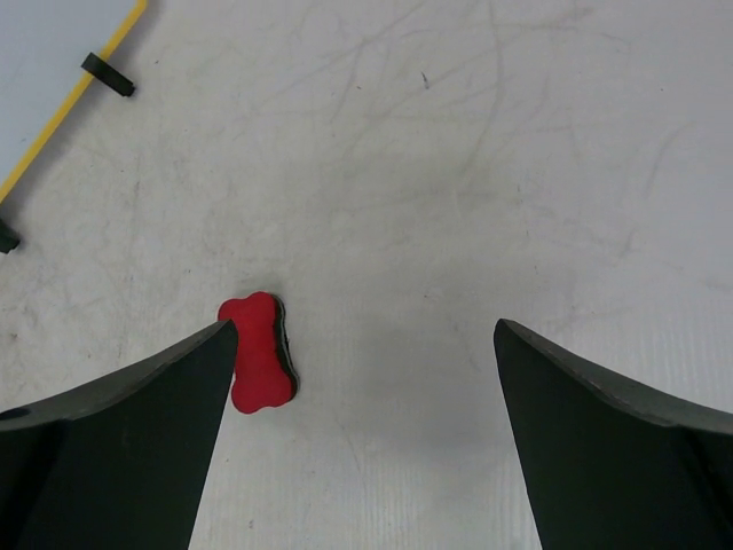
[request] Tell me the sideways distance I'd have to cover to line up with the red eraser. Measure in mm.
[reply] left by 59
[request] what's the forward distance to the red eraser from the fingertips along the approach axis
Measure in mm. Number only.
[reply] 42
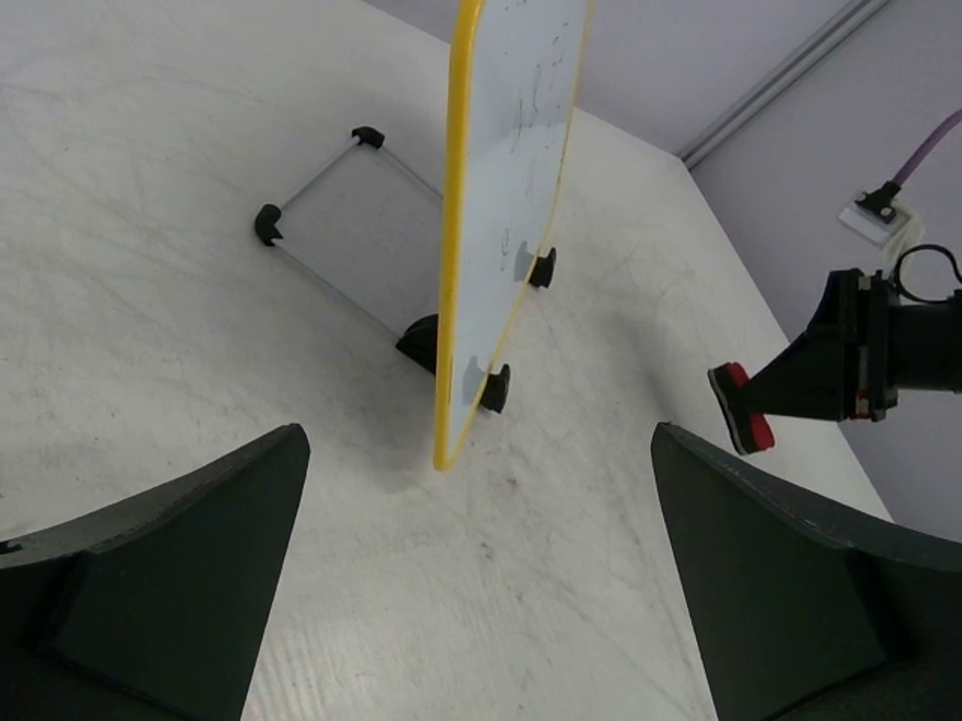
[request] Tell me the sideways distance I'd have to cover to line up with the whiteboard @ (516, 48). Measure in mm.
[reply] right by 13
[request] what's the forward distance to the whiteboard @ (516, 48) from the fingertips along the approach axis
Measure in mm. Number only.
[reply] 145
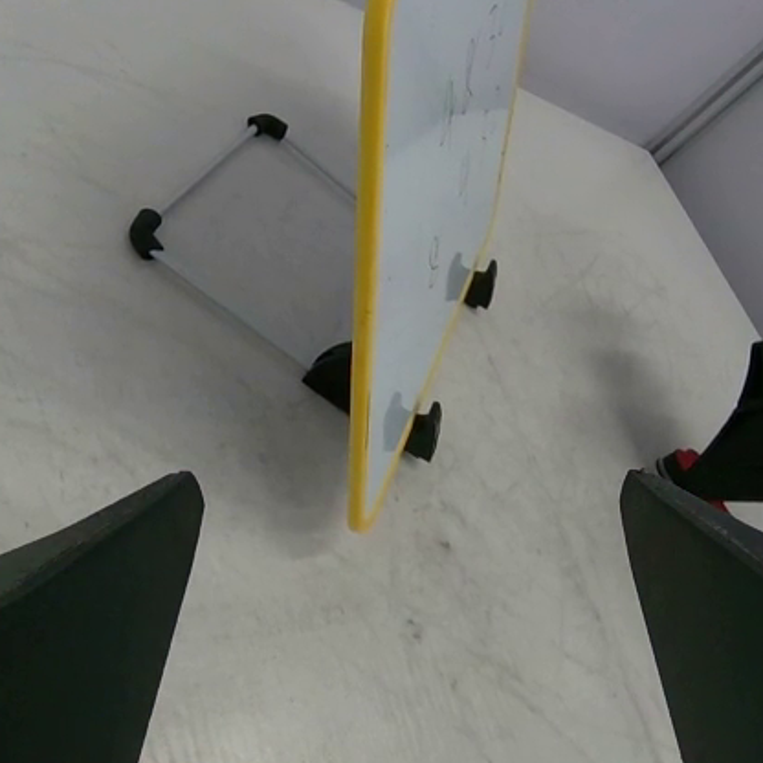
[request] Tell me the sideways distance I'd have to cover to line up with the whiteboard @ (446, 13). Measure in mm.
[reply] right by 10
[request] what's the forward distance to the whiteboard @ (446, 13) from the fingertips along the approach axis
Measure in mm. Number only.
[reply] 148
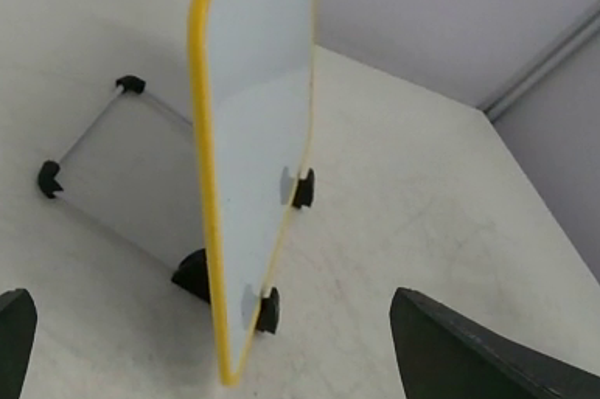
[request] Tell me the sideways distance I'd have to cover to line up with the whiteboard @ (251, 41). Measure in mm.
[reply] right by 16
[request] what's the forward distance to the whiteboard @ (251, 41) from the fingertips along the approach axis
Measure in mm. Number only.
[reply] 167
